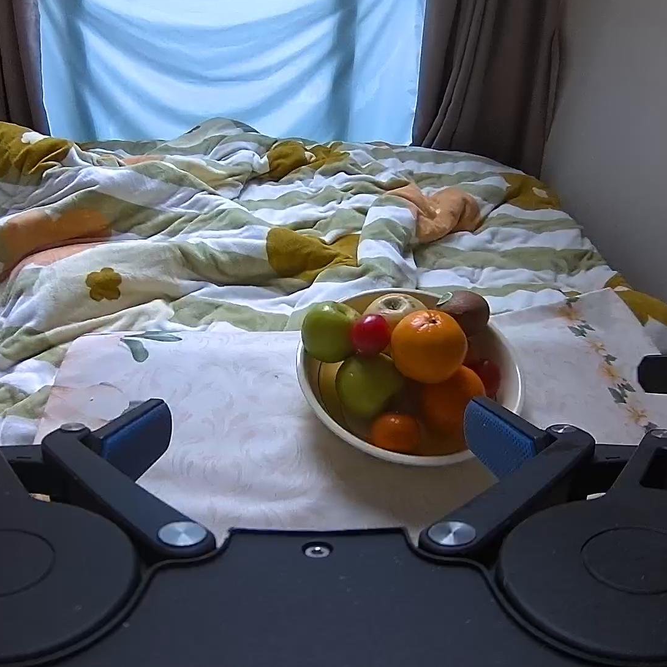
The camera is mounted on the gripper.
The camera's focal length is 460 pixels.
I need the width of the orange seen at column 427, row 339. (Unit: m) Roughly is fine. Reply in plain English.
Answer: In reality, the orange seen at column 427, row 339 is 0.06 m wide.
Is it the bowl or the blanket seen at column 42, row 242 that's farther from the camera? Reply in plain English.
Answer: Seen from the camera, of the bowl and the blanket seen at column 42, row 242 the further one is the blanket.
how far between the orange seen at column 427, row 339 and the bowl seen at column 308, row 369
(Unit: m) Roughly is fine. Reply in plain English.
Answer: The orange seen at column 427, row 339 and the bowl seen at column 308, row 369 sit about 0.10 m from each other.
